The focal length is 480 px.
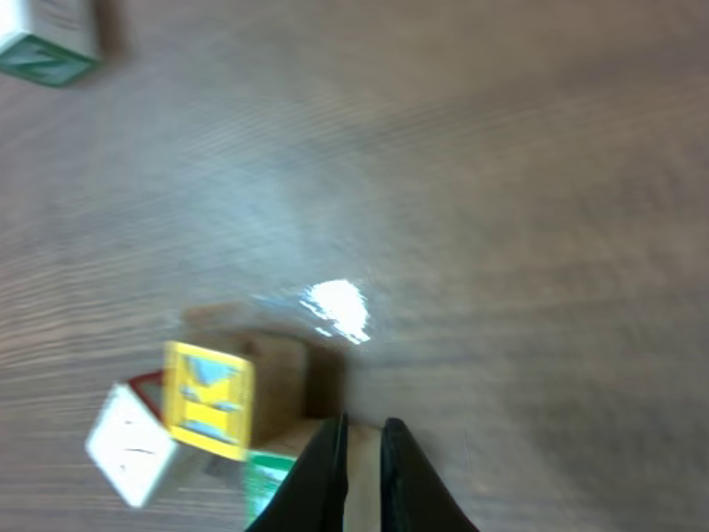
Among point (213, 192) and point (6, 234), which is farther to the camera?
point (6, 234)

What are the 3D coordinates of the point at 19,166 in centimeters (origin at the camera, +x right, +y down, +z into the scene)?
(-15.7, -4.7, 22.5)

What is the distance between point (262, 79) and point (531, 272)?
0.359ft

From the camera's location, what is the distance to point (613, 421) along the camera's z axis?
0.12 m

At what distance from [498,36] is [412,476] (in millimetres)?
116

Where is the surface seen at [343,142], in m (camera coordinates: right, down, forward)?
(-0.003, -0.039, 0.151)

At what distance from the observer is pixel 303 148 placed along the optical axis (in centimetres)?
15.8

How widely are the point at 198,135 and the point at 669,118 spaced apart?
0.15 metres

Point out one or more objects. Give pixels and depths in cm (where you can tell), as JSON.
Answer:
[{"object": "yellow cube", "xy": [209, 396], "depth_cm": 13.7}, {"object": "green cube", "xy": [272, 481]}]

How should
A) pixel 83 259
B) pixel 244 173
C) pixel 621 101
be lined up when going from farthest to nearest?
pixel 83 259, pixel 244 173, pixel 621 101

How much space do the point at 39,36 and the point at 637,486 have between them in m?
0.24

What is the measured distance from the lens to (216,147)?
174mm

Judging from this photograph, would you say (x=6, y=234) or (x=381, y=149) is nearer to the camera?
(x=381, y=149)

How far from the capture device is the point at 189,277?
0.18 m

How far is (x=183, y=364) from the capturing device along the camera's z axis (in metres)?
0.14

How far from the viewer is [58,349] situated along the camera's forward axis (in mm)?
215

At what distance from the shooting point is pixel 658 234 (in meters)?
0.12

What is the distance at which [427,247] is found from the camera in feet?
0.46
